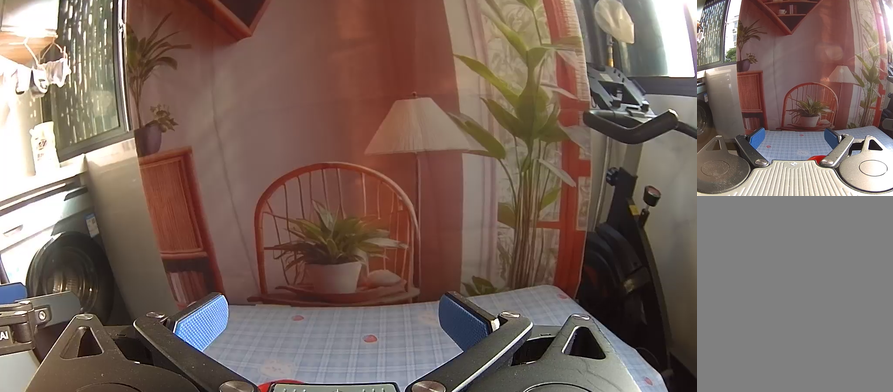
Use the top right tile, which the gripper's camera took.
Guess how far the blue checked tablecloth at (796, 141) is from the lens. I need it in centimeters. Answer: about 58.1 cm
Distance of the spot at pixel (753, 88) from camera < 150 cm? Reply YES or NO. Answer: YES
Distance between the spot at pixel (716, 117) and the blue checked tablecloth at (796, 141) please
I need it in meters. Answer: about 1.146 m
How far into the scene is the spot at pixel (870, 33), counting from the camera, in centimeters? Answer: about 57.6 cm
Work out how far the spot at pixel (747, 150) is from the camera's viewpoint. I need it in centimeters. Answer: about 6.8 cm
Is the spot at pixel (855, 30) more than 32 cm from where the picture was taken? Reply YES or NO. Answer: YES
